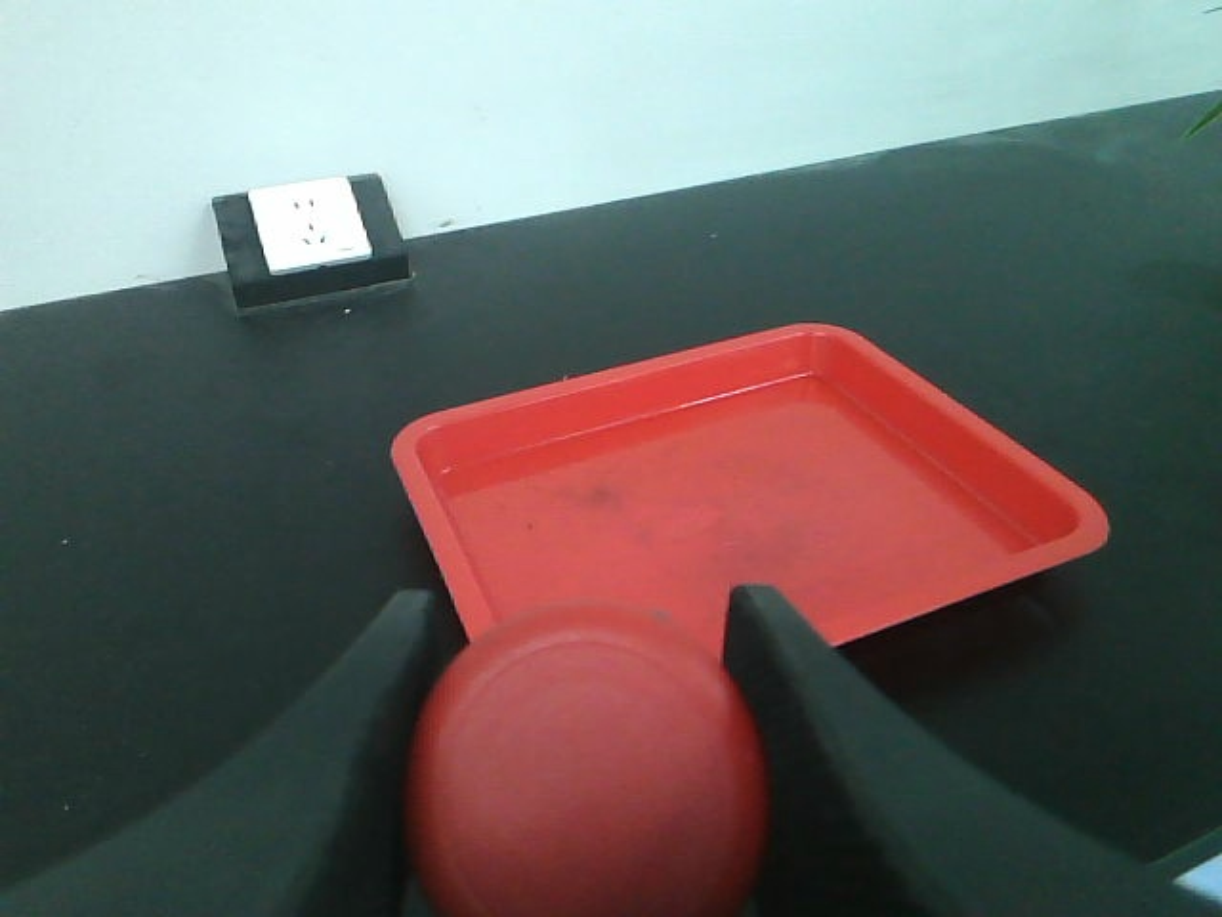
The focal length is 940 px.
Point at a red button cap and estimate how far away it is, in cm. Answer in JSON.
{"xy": [585, 765], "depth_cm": 9.0}
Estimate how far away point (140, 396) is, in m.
0.69
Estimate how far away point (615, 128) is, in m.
0.94
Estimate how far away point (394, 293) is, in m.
0.81
